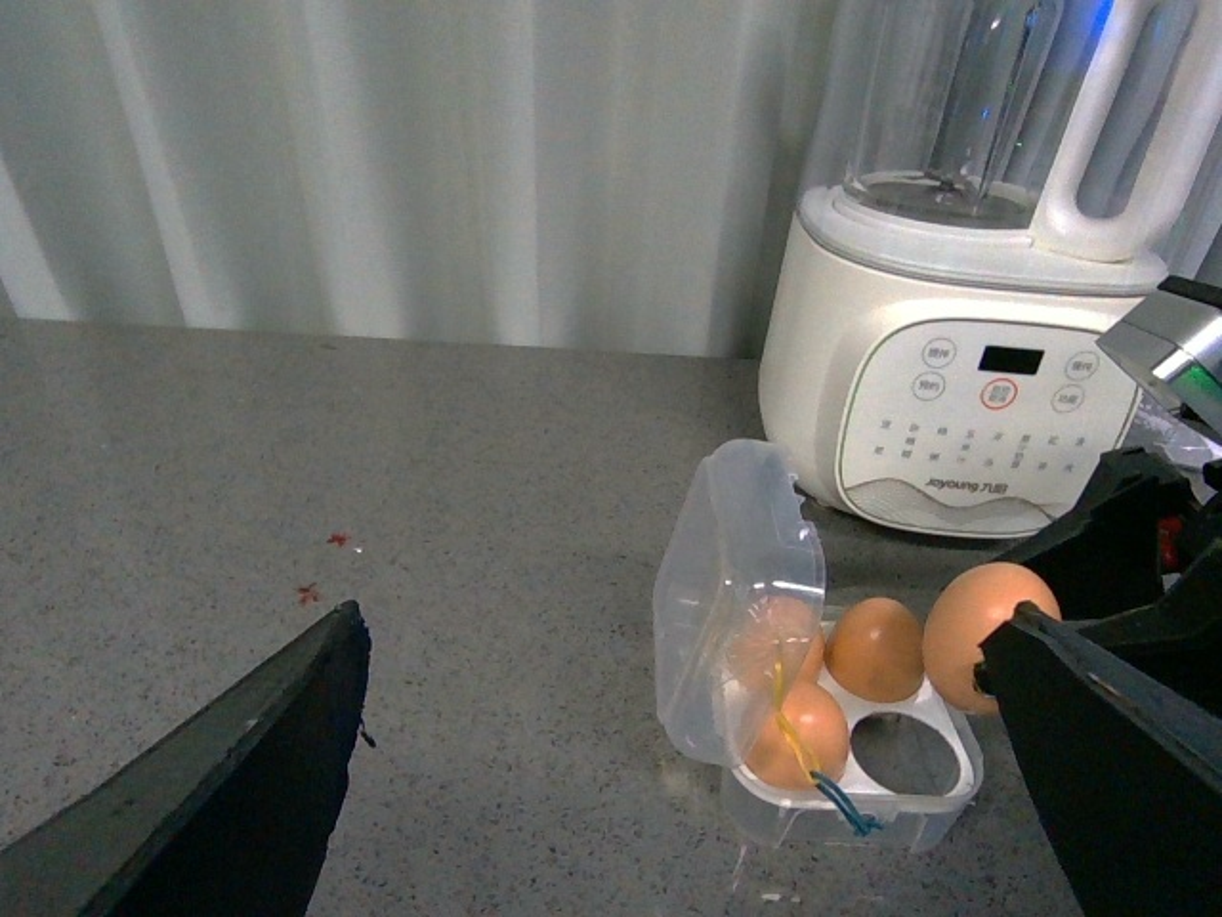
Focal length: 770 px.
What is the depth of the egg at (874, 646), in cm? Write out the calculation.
Actual span: about 4.4 cm
Opposite edges: (874, 598), (874, 702)
Span in the image = 702 - 598 = 104 px
Distance = focal length * actual span / span in the image = 770 * 4.4 / 104 = 32.6 cm
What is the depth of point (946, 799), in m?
0.279
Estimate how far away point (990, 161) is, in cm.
46.2
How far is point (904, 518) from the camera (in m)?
0.445
